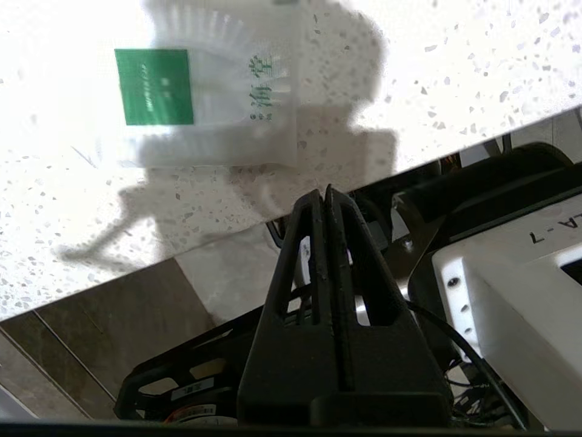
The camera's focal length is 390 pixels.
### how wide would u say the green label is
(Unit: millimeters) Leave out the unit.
29

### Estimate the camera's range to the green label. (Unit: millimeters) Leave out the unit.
158

